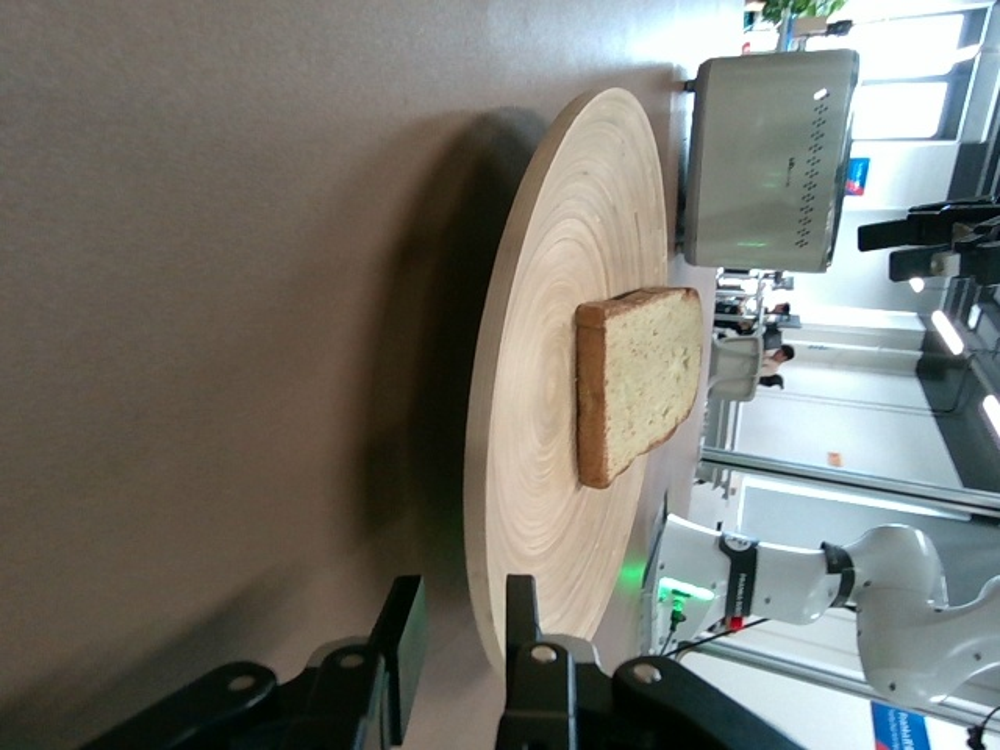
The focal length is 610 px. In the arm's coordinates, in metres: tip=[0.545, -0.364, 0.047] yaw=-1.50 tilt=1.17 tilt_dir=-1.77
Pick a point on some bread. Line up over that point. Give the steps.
Bread: pixel (636, 336)
Where the gripper would land: (311, 565)
Gap right in the image ≈ 0.254 m
Gap up in the image ≈ 0.012 m
Image right, in the arm's axes = (cos(yaw), sin(yaw)) = (cos(-1.50), sin(-1.50)) = (0.071, -0.997)
Image up, in the arm's axes = (-sin(yaw), cos(yaw)) = (0.997, 0.071)
Move = gap right × image right + gap up × image up = 0.254 × (0.071, -0.997) + 0.012 × (0.997, 0.071) = (0.030, -0.252) m
New position = tip + move = (0.545, -0.364) + (0.030, -0.252) = (0.575, -0.616) m
Length of the move = √(0.030² + (-0.252)²) = 0.254 m
Already lined up (within 0.02 m)? 0.254 ≥ 0.02, so no
